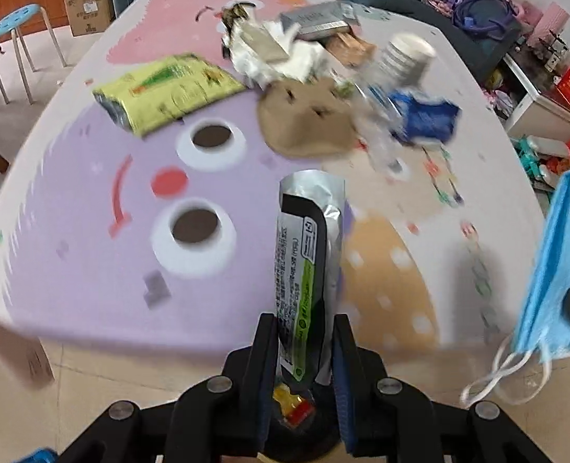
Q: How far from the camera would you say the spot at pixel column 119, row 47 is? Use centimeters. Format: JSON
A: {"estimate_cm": 36.3}
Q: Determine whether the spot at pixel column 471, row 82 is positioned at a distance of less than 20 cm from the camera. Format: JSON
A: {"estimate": false}
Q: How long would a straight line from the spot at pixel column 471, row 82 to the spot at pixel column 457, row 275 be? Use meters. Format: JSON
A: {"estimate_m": 0.396}
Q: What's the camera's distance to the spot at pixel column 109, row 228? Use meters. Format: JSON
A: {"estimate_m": 0.234}
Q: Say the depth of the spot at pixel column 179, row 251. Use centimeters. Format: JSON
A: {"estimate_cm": 23.4}
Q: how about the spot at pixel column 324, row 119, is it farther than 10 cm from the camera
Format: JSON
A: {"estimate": true}
